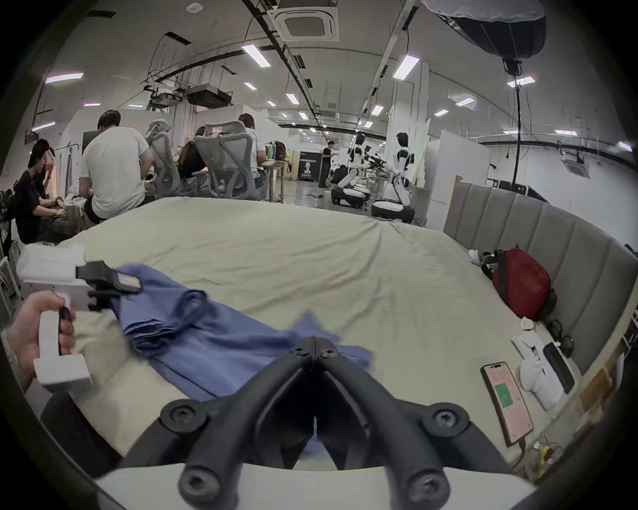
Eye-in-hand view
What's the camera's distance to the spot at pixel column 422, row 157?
3.00m or so.
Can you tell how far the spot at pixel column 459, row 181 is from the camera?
Roughly 0.88m from the viewpoint.
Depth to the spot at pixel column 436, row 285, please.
I'd estimate 0.45m.
